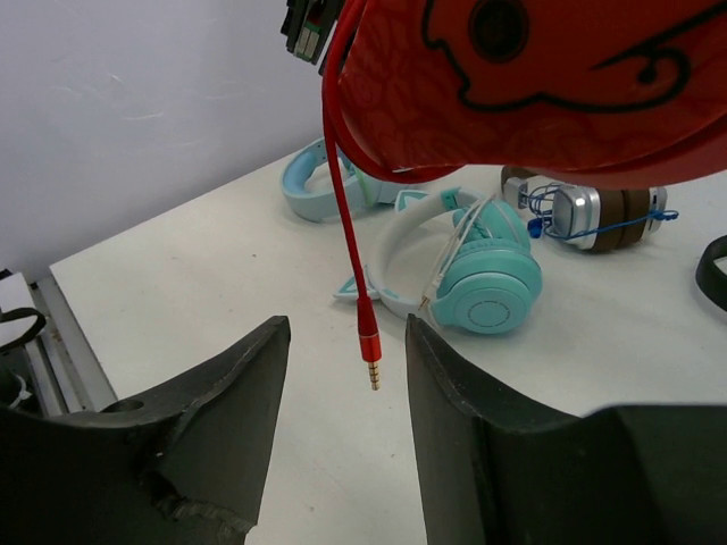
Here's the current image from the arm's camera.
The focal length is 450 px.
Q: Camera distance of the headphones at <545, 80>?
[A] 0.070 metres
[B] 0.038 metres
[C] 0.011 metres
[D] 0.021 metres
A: [A]
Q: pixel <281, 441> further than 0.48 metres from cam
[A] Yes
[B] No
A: [B]
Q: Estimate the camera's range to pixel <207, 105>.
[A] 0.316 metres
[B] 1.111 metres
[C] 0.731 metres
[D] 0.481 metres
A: [C]
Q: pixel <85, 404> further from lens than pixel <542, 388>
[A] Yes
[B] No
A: [A]
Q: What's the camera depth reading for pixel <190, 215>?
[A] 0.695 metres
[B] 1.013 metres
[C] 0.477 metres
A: [A]
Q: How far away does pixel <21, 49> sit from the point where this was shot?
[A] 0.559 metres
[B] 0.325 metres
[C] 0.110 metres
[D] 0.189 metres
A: [A]
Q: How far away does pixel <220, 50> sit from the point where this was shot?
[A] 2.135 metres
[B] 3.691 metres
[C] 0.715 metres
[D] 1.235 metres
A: [C]
